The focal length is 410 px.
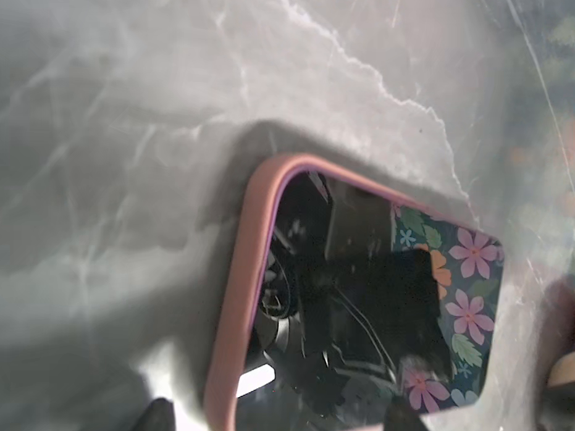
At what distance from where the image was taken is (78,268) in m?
0.088

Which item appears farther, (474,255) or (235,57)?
(474,255)

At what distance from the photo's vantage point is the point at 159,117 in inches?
3.74

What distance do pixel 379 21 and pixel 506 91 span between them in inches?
4.83

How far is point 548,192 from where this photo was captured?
0.298 meters

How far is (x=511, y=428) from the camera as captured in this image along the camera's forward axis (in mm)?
288

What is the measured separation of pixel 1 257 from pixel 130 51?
1.83 inches

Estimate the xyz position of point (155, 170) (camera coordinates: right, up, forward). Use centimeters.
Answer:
(-3.1, 1.0, 9.6)

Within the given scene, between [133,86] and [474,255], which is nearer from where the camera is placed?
[133,86]

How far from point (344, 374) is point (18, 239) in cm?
9.7

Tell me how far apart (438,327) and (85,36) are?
0.151 m

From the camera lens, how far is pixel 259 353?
0.112 m

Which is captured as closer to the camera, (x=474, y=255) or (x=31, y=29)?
(x=31, y=29)

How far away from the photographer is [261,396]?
0.113m

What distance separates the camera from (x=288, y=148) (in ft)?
0.403

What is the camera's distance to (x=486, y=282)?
187 mm

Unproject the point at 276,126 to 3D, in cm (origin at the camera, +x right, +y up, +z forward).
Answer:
(-0.3, 2.4, 11.9)
